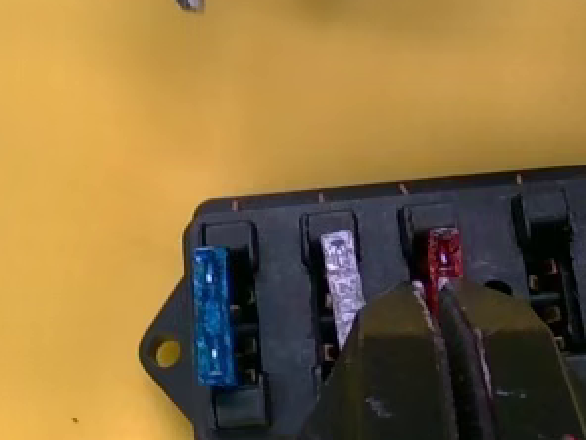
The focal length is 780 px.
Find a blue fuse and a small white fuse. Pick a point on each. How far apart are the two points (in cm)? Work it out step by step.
Blue fuse: at (212, 294), depth: about 11.0 cm
Small white fuse: at (345, 282), depth: about 11.3 cm
Offset across the image: about 1.9 cm
Depth offset = 11.3 - 11.0 = 0.3 cm
Total distance = sqrt(offset across the image^2 + depth offset^2) = sqrt(1.9^2 + 0.3^2) = 1.9 cm
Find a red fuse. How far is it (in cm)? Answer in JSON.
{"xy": [446, 238], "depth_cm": 11.5}
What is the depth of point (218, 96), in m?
0.15
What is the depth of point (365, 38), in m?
0.15
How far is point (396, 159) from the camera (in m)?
0.15
